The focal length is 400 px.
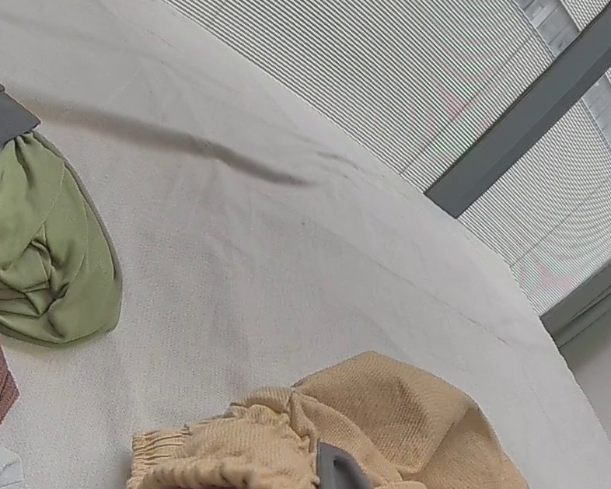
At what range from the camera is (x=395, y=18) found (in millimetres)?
1116

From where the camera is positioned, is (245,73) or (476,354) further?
(245,73)

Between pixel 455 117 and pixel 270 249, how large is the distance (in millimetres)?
1205

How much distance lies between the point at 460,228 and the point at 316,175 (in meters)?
0.92

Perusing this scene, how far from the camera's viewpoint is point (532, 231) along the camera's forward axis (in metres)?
1.62

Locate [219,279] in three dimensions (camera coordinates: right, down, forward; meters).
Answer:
(-0.073, 0.030, 0.337)

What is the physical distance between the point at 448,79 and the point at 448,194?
42.5 centimetres

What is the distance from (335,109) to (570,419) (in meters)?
1.09

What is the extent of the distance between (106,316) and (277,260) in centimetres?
21.3

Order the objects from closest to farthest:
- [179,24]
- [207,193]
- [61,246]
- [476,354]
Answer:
[61,246], [207,193], [476,354], [179,24]

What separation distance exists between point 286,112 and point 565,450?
0.89 m

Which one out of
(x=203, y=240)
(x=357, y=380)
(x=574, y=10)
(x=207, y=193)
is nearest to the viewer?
(x=357, y=380)

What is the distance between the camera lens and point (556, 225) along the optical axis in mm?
1612

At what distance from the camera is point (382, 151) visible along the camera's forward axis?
4.617 ft

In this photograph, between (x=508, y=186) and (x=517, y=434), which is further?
(x=508, y=186)

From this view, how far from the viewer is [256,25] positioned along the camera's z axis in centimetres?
106.4

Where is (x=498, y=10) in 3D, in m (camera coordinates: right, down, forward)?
(0.638, -0.767, 1.135)

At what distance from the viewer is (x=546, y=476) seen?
18.87 inches

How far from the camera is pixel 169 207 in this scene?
35.5cm

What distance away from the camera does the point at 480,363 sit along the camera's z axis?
60.7cm

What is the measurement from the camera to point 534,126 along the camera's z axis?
127.8 cm

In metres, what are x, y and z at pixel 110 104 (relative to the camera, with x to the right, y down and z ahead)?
(-0.208, -0.150, 0.392)
